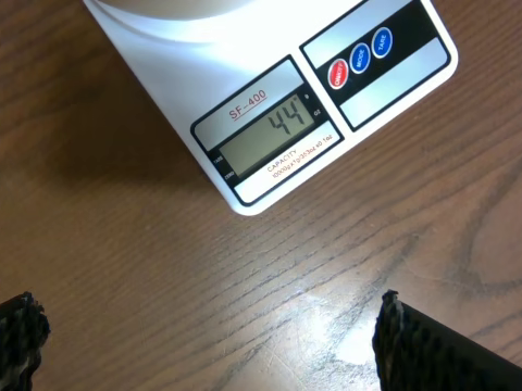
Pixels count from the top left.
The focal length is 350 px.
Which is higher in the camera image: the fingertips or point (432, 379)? the fingertips
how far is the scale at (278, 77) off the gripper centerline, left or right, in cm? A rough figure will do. 4 cm to the right
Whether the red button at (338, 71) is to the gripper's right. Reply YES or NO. YES
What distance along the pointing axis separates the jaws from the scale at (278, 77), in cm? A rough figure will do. 13 cm
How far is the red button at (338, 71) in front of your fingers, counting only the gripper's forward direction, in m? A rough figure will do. 0.13 m
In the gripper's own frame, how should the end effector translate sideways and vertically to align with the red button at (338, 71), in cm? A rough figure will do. 7 cm to the right / 5 cm up
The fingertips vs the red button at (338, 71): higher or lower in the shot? lower
